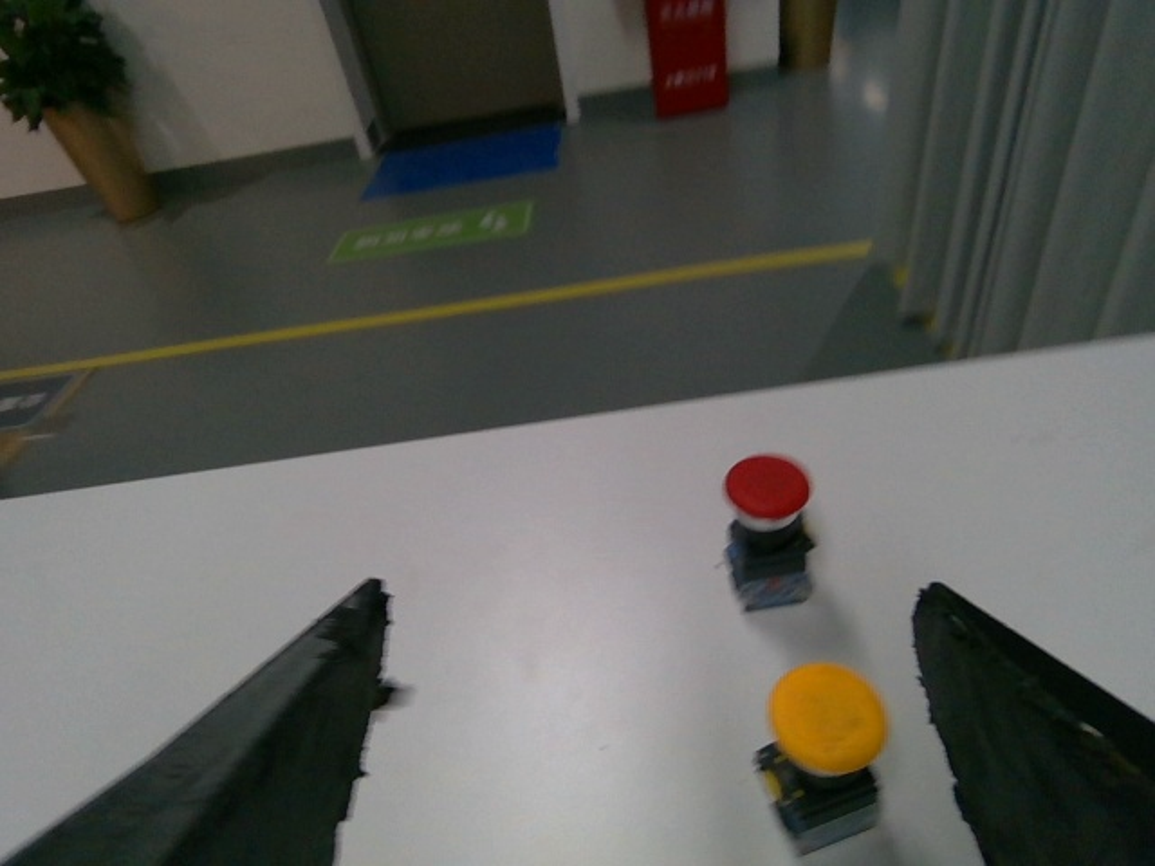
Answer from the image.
> How wide should I open the fingers to get around the yellow button?
approximately 3.6 centimetres
> what is distance of the yellow button to the camera
approximately 23.4 centimetres
